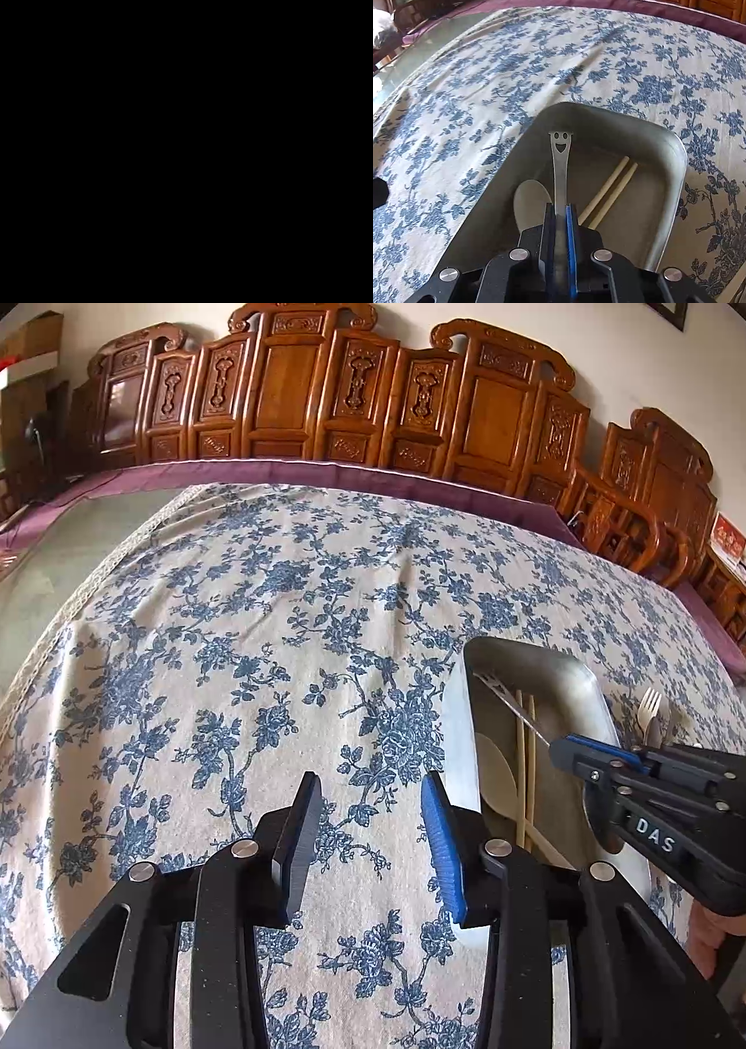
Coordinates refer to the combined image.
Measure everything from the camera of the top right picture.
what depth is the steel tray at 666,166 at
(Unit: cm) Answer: approx. 17.4 centimetres
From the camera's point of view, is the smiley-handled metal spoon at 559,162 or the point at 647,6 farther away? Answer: the point at 647,6
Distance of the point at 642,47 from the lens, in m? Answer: approx. 0.329 metres
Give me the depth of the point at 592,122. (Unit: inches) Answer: approx. 7.5 inches
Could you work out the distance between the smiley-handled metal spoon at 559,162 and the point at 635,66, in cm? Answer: approx. 22.6 centimetres
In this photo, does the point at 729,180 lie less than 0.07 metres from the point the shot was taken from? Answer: no
